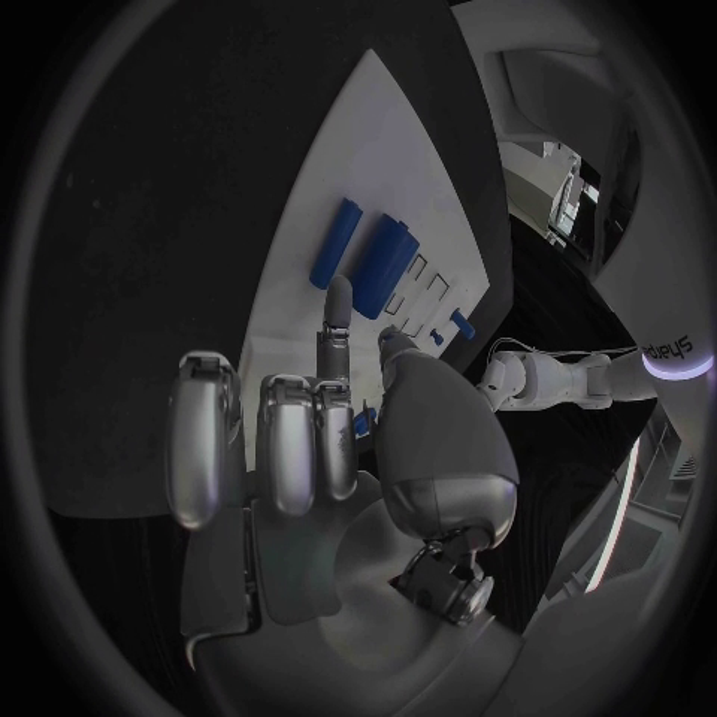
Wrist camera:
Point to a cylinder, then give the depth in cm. (386, 262), 13cm
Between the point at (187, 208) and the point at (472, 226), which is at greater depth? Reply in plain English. The point at (472, 226), it's more distant.
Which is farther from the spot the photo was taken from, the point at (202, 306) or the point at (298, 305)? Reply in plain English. The point at (298, 305) is further away.
